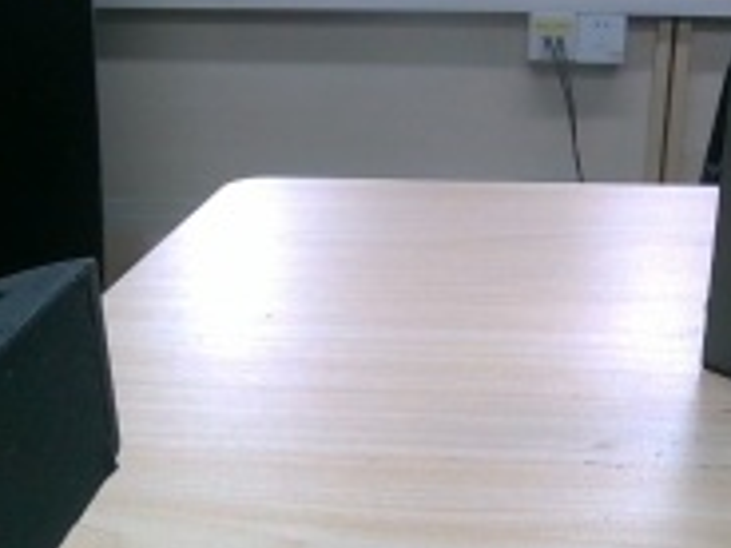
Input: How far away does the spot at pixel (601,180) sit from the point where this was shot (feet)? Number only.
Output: 4.8
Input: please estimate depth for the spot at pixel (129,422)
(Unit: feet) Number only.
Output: 0.9
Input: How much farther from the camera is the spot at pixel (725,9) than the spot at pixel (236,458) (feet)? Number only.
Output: 3.4
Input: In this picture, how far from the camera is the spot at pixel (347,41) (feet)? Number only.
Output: 4.7
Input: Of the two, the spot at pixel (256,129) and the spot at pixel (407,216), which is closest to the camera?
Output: spot at pixel (407,216)
